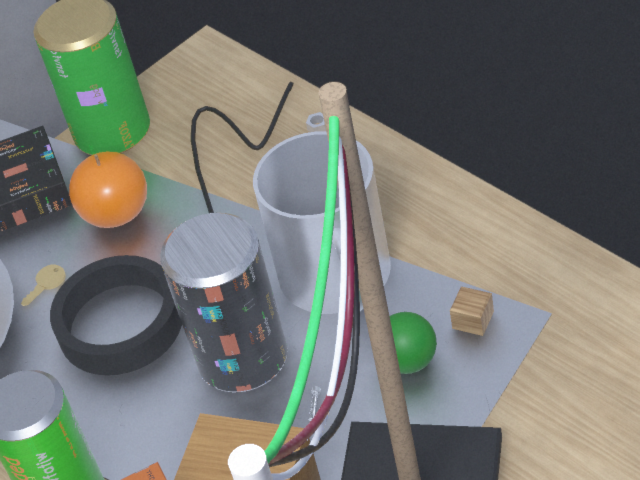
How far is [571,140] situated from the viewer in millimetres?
2478

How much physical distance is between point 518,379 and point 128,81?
404 mm

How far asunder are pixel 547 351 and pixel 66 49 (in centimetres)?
43.2

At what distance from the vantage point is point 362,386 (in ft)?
3.52

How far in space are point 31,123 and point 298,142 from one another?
2.114ft

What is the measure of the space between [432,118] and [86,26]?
1.42 m

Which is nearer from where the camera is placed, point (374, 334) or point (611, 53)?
point (374, 334)

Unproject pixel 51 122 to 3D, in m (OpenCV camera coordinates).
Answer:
(-0.295, -0.129, 1.693)

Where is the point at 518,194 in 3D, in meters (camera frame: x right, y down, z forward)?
(0.311, -0.071, 2.416)

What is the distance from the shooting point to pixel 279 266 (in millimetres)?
1109

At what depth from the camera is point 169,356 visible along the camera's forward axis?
111.7cm

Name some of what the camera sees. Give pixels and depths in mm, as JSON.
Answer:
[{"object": "ball", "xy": [413, 341], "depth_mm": 1043}]

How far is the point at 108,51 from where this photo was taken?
119.8 centimetres

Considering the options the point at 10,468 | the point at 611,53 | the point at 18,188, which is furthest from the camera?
the point at 611,53

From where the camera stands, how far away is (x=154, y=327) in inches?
43.53

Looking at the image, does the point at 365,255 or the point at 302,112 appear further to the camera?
the point at 302,112

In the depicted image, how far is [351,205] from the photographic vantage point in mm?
766

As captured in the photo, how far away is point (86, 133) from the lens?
124.9cm
